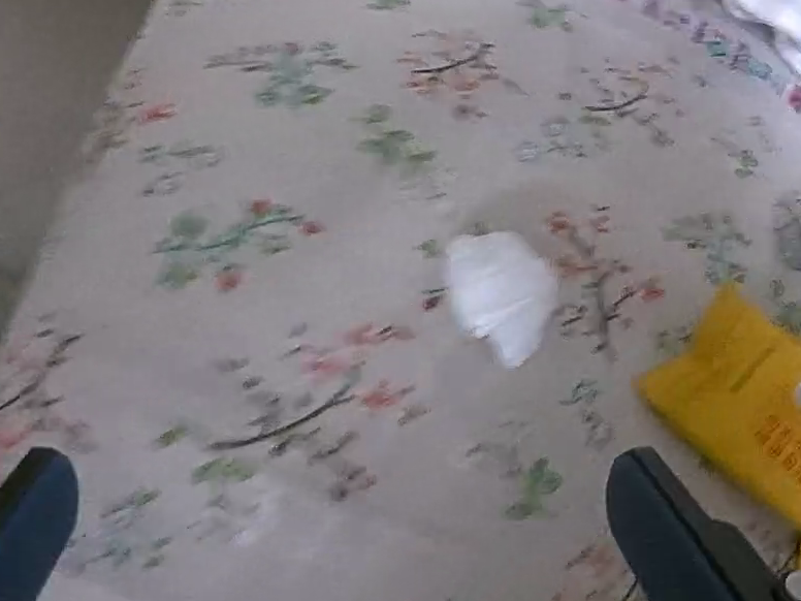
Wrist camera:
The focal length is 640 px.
What's the white tissue's width? Report lengths in mm. Answer: 43 mm.
